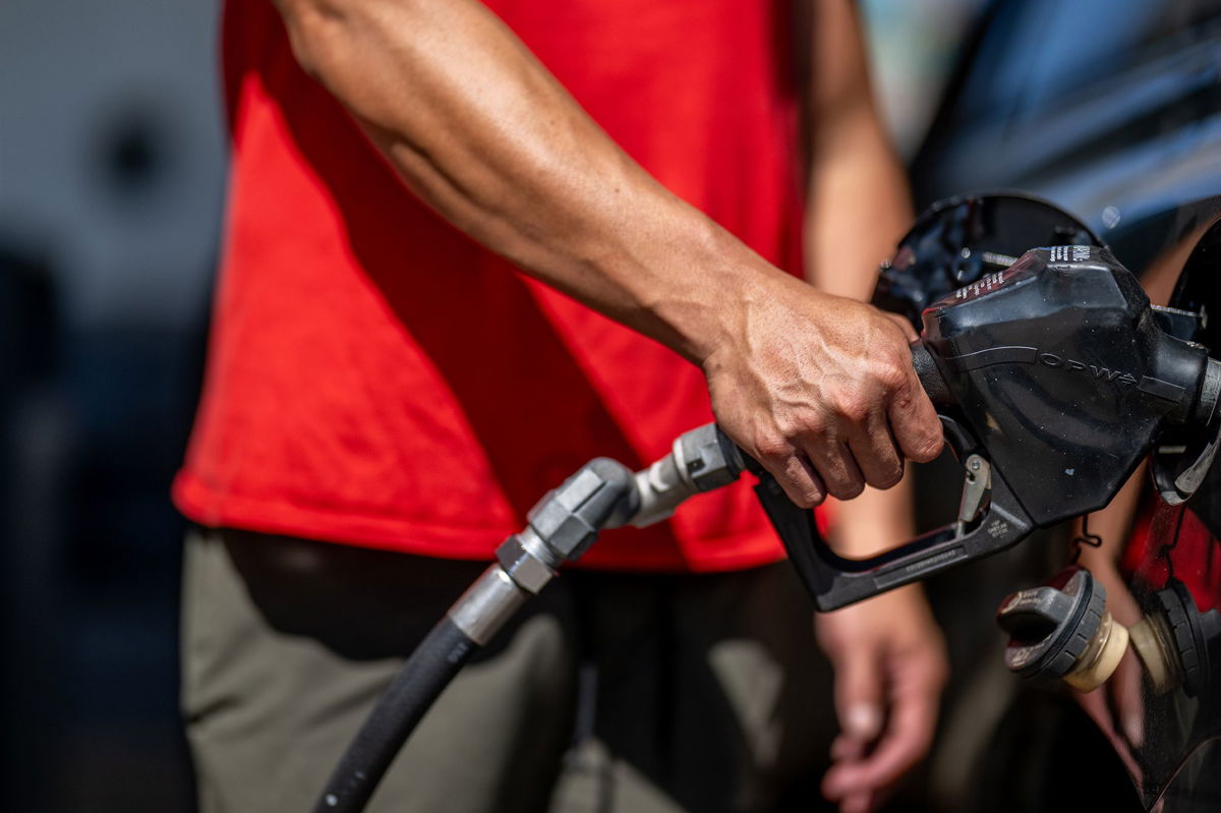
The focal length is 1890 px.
1. Please give distance of the gas cap near (1062,631) from the point at (680,600). Report lengths in meters. Reply in plain English.
About 0.38 metres, straight-line.
2. The point at (1048,297) to the point at (856,272), how far, in meters? Reply in plain English.
Somewhere around 0.45 metres.
3. closest to cam between the point at (856,272) and the gas cap near (1062,631)? Reply in plain English.
The gas cap near (1062,631), it seems.
4. What is the distance between the camera and the point at (1048,297), in meters? Reply in plain English.
Around 0.95 metres.
5. Depth estimate for the point at (680,600), please. Report lengths in meters. Reply in plain English.
The depth is 1.30 metres.
6. Give the depth of the point at (827,44) relative to the camera. Report lengths in meters. Reply in plain English.
1.39 metres from the camera.
